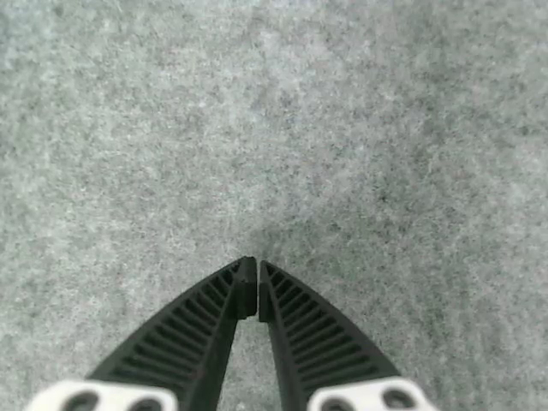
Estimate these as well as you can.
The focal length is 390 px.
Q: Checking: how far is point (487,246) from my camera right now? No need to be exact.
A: 14 centimeters
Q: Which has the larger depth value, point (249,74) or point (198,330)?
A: point (249,74)
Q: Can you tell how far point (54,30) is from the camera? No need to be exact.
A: 15 centimeters
